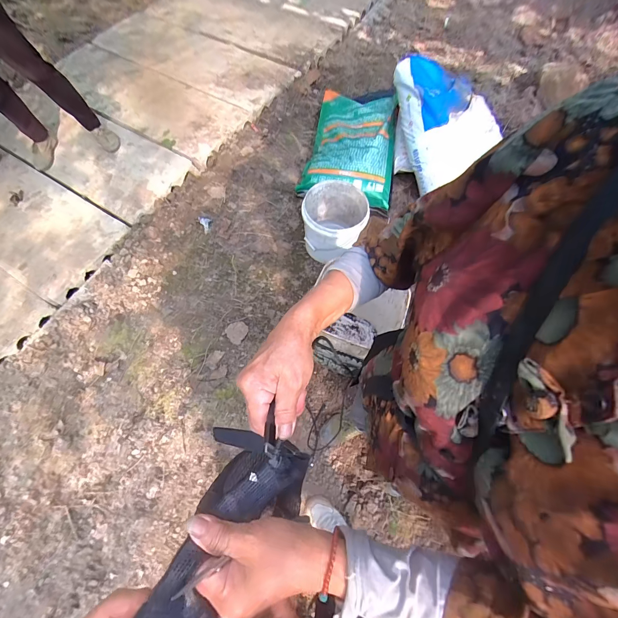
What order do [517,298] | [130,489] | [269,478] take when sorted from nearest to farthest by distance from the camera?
[517,298]
[269,478]
[130,489]

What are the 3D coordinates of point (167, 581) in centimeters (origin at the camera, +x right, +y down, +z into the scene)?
(-10.8, 20.8, 23.8)

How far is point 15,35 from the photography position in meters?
1.178

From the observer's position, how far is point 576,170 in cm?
17.7

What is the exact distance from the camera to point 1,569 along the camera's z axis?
1012mm

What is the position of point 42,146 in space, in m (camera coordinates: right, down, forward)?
(-1.403, -0.854, 1.637)

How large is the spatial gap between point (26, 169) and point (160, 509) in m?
1.848

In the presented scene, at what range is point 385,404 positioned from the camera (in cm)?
42.4

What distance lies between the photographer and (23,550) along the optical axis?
102.8cm

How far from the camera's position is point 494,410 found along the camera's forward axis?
0.235 meters

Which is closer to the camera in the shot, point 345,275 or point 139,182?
point 345,275

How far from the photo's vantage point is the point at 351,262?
1.220 feet

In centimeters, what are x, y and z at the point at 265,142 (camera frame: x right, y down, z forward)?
(-24.4, -93.8, 174.6)

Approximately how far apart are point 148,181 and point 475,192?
1.722 meters

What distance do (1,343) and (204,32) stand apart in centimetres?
209.8

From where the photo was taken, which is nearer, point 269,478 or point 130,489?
point 269,478

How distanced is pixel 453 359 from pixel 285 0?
2.615 m

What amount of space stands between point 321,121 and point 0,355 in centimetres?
182.2

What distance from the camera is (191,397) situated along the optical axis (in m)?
1.219

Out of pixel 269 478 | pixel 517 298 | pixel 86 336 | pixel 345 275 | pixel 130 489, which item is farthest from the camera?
pixel 86 336

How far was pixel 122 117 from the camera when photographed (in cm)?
176.7

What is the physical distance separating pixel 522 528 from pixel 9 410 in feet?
5.630

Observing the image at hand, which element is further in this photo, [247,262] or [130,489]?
[247,262]
